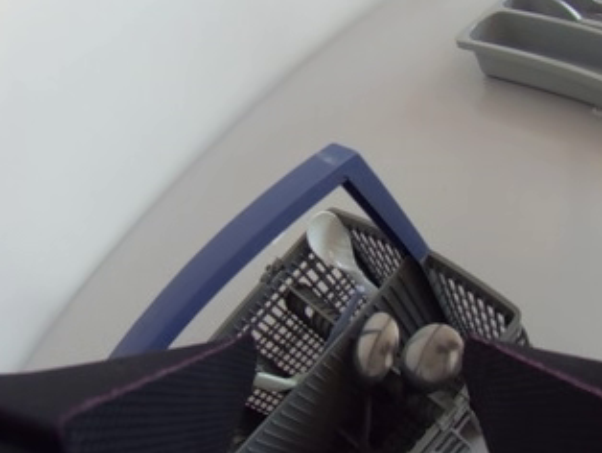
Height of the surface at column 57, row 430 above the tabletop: 11.2 in
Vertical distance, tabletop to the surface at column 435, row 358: 4.9 in
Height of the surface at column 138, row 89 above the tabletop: 5.9 in
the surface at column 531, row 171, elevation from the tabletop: 0.0 in
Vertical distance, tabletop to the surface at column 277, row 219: 8.3 in
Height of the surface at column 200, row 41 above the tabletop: 5.6 in
